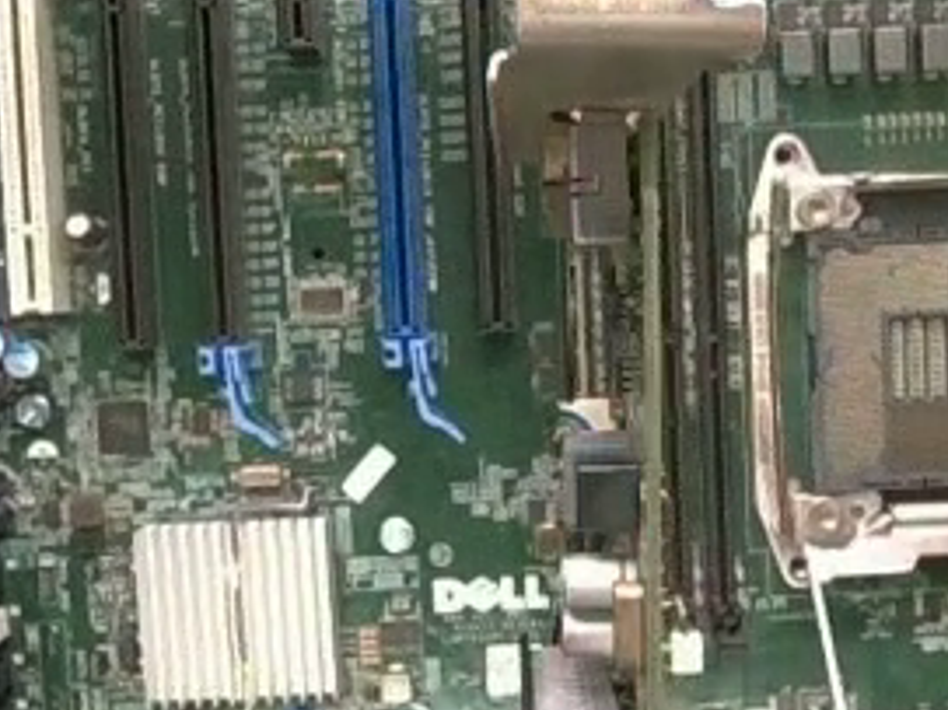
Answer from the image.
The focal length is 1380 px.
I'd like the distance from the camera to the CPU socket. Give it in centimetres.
approximately 31.6cm

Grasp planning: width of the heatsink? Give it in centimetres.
approximately 4.5cm

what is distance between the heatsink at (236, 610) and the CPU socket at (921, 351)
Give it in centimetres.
approximately 16.8cm

